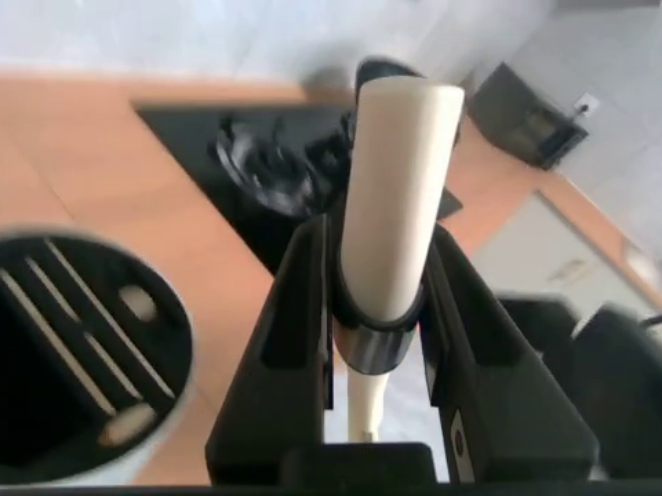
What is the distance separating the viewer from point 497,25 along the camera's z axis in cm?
165.6

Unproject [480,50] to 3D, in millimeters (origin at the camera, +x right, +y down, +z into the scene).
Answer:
(583, -774, 1737)

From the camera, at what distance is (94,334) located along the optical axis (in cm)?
22.5

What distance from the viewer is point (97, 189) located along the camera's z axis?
540 mm

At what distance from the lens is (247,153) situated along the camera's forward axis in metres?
0.738

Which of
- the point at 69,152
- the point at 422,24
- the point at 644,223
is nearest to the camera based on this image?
the point at 69,152

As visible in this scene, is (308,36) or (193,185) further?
(308,36)

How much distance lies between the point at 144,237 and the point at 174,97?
34.4cm

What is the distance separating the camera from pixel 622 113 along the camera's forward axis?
1.877 m

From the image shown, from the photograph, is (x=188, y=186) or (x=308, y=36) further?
(x=308, y=36)

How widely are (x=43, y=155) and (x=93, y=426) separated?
0.445 meters

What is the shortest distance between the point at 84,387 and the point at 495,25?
1.854 metres

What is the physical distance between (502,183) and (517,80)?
1.672ft

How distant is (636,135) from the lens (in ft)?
6.156

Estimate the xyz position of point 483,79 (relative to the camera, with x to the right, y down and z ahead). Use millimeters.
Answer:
(685, -762, 2005)

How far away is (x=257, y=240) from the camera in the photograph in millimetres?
645

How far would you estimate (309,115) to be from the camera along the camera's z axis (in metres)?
1.040
